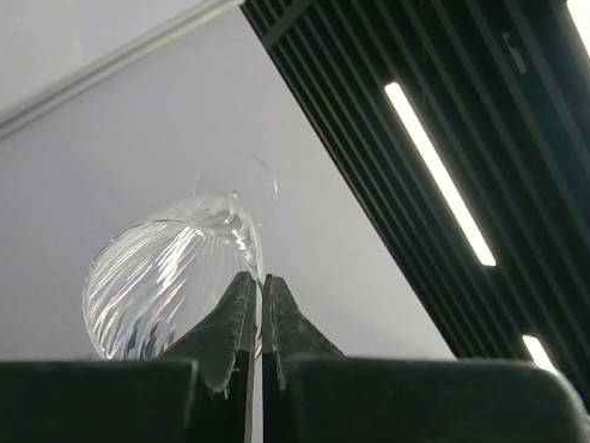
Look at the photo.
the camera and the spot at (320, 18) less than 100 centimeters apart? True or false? false
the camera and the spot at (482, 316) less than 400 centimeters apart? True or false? true
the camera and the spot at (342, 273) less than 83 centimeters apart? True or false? false
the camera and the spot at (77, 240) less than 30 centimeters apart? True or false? false
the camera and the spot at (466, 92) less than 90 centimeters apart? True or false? false
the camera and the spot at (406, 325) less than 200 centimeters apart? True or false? true
